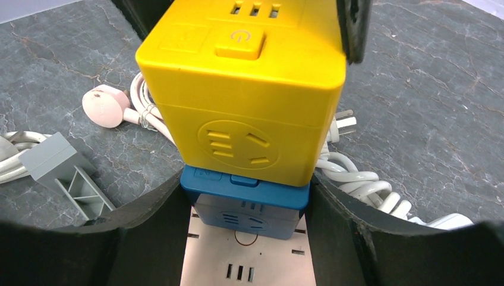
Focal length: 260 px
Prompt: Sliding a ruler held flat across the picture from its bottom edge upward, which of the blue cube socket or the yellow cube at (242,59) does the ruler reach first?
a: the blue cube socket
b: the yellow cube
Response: a

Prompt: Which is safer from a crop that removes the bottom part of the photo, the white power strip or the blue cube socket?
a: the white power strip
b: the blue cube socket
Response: b

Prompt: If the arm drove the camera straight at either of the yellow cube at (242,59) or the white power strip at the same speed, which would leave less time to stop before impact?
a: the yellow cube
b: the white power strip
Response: a

